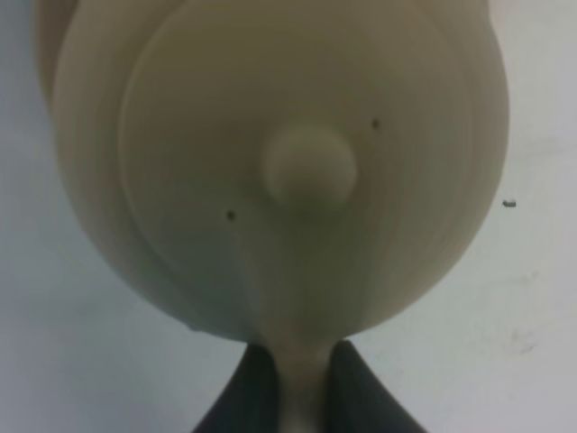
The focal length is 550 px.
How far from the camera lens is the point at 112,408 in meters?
0.19

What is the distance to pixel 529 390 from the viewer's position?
0.698ft

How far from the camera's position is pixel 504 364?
20.5 centimetres

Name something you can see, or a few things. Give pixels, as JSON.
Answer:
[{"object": "teapot", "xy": [181, 135]}]

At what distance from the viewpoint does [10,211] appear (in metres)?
0.15

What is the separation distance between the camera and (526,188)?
0.17m

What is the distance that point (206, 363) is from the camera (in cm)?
18.9

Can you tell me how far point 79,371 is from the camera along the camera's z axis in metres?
0.18

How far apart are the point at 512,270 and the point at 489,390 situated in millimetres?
53

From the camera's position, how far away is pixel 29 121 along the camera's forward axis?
145 millimetres

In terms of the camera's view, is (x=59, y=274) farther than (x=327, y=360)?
Yes

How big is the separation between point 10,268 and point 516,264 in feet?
0.53

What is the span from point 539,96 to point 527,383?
113 mm

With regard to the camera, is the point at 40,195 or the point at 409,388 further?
the point at 409,388

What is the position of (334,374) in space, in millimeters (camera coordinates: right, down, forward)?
(8, 29, 103)

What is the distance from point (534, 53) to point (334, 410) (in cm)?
11.3

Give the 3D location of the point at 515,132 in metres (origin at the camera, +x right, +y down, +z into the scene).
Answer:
(0.066, -0.026, 0.164)
